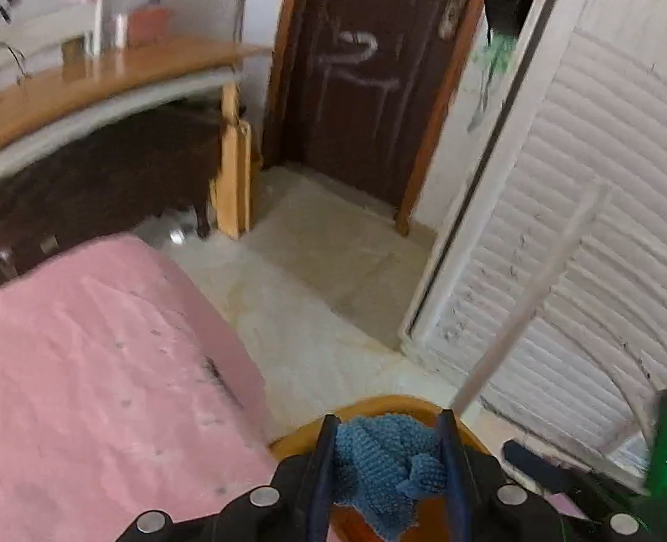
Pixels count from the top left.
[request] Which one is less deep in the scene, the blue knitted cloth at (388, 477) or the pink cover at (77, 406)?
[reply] the blue knitted cloth
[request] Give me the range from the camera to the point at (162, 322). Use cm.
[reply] approx. 21.2 centimetres
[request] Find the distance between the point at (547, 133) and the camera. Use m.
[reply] approx. 0.622 metres
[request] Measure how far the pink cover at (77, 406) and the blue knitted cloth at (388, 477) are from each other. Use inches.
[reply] approx. 6.8 inches
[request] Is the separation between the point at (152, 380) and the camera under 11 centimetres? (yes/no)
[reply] no
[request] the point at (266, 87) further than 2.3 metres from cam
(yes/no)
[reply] no
